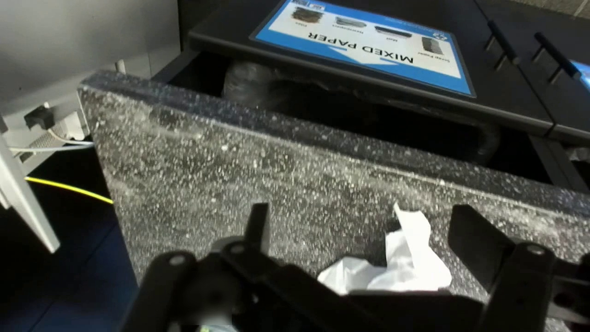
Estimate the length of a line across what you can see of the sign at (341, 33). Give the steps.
Physical span ≈ 28.3 cm
Edges: (272, 15), (463, 65)
Apparent span = √((463 - 272)² + (65 - 15)²) = 197 px
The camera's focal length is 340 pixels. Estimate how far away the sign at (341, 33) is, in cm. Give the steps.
Distance = focal length · physical span / apparent span = 340 · 28.3 / 197 = 48.8 cm
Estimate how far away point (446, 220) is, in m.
0.289
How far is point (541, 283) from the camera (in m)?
0.091
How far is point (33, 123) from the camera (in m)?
0.635
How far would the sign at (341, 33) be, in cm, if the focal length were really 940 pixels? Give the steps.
Distance = focal length · physical span / apparent span = 940 · 28.3 / 197 = 135.0 cm
